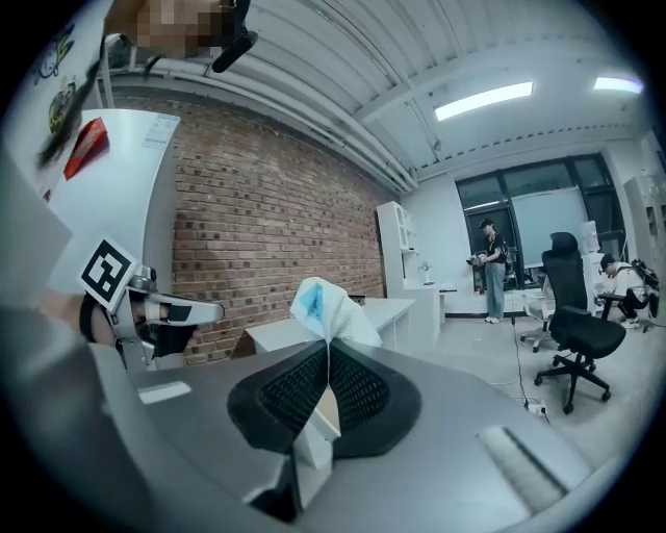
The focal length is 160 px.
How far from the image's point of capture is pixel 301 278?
3.948 feet

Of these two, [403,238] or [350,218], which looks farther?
[403,238]

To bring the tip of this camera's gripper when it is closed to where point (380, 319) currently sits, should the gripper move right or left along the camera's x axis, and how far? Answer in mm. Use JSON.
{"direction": "right", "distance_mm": 308}

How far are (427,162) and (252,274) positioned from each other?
335.4cm

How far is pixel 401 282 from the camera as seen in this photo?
1.86 m

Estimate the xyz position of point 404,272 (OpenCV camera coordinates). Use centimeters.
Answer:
(103.1, 10.5, 211.7)

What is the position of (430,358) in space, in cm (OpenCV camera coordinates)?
(107.6, 102.6, 140.3)

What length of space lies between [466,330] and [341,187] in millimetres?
2591

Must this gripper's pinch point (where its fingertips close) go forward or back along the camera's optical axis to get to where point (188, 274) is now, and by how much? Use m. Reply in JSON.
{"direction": "forward", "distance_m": 0.582}

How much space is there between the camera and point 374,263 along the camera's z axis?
195.6 centimetres

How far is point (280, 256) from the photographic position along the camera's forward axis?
3.614 ft

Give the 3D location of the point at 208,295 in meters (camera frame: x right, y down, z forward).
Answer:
(-0.701, 0.173, 0.754)

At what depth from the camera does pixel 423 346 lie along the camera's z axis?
66.02 inches

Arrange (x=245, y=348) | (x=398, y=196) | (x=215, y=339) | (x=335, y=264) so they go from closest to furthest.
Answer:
(x=215, y=339) < (x=245, y=348) < (x=335, y=264) < (x=398, y=196)

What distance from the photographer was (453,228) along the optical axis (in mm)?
2336

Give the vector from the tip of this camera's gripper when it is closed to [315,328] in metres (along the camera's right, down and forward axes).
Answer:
(-0.004, -0.008, 0.000)

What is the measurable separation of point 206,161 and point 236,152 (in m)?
0.24

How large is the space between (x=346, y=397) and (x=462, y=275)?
313.3 cm

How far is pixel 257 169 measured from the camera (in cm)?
101.1

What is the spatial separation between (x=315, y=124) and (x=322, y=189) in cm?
70.5

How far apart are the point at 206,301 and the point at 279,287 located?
47.5 cm

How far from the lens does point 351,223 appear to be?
1.71m

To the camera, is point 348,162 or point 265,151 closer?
point 265,151

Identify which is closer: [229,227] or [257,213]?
[229,227]

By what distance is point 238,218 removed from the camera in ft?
2.99

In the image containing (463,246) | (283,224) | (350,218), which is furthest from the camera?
(463,246)

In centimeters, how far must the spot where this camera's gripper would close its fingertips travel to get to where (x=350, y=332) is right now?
2.1
